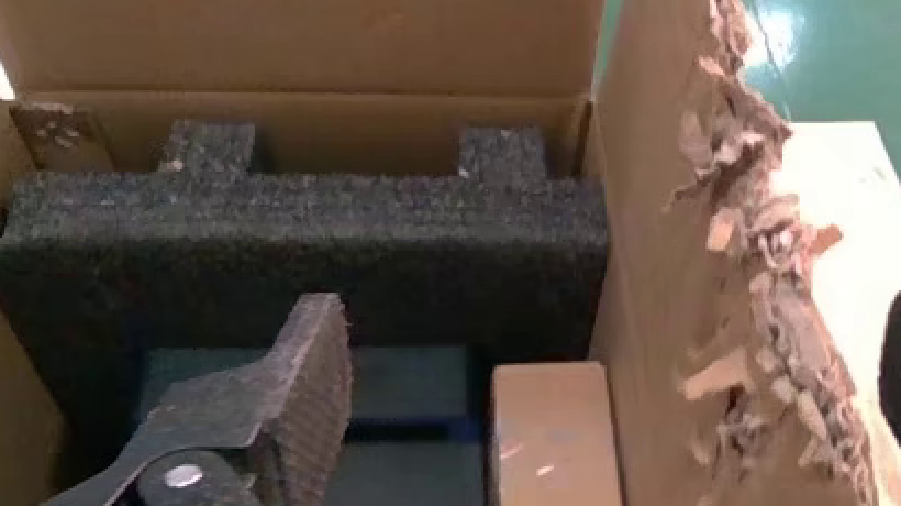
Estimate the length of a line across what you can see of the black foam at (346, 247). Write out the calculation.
Physical size ≈ 26.6 cm
Opposite edges: (12, 321), (600, 191)
Size in the image = √((600 − 12)² + (321 − 191)²) = 602 px
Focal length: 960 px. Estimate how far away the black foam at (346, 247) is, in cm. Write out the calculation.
Depth = focal length × physical size / size in the image = 960 × 26.6 / 602 = 42.4 cm
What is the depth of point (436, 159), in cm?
47.7
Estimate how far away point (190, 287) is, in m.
0.415
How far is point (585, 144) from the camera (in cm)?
47.4
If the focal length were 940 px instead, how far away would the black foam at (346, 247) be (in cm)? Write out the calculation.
Depth = focal length × physical size / size in the image = 940 × 26.6 / 602 = 41.5 cm
